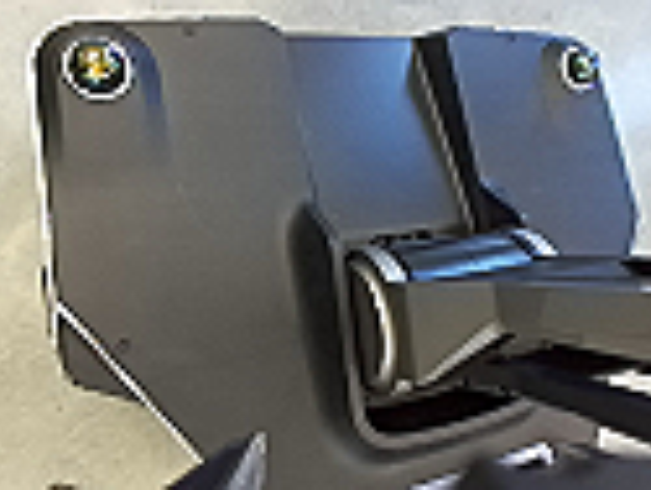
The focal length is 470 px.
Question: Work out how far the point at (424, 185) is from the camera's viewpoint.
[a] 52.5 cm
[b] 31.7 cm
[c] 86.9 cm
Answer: a

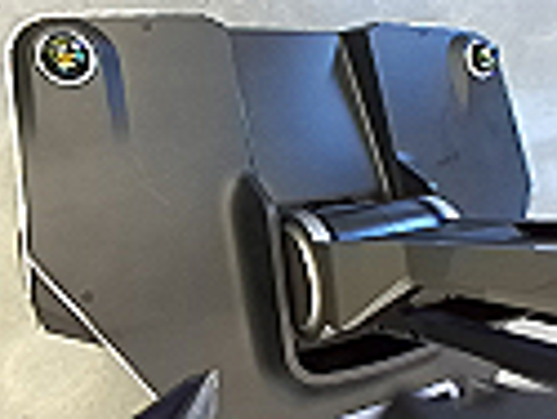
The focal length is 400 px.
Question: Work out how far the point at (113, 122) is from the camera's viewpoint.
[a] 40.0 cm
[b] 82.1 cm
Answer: a

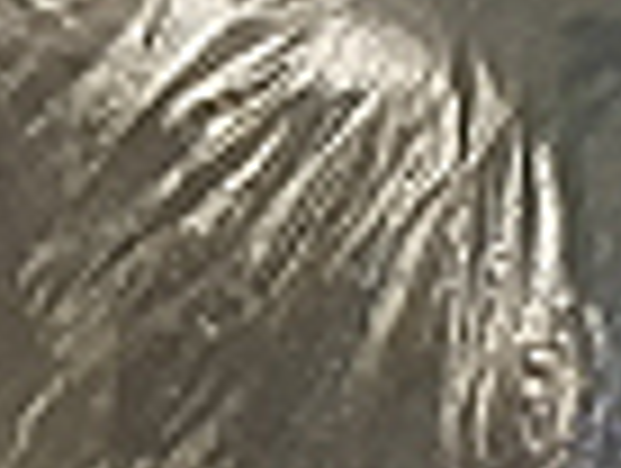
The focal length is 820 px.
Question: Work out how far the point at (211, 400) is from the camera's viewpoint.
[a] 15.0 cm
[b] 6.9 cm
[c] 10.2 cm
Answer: a

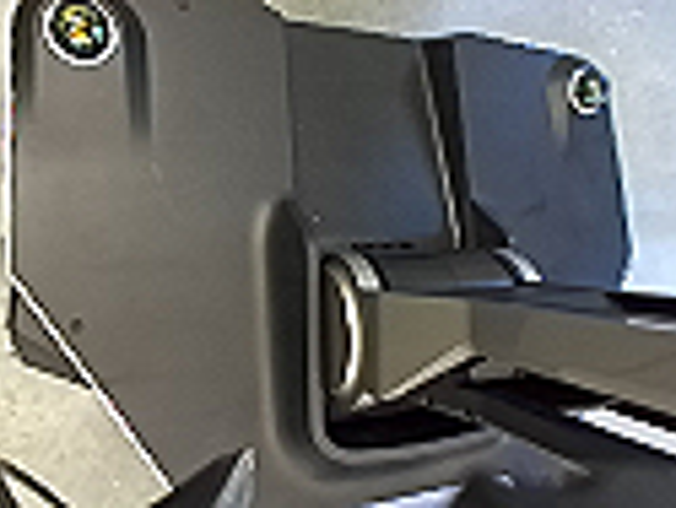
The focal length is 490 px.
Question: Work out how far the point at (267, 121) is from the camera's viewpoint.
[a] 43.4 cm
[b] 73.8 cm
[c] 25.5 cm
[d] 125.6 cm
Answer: a

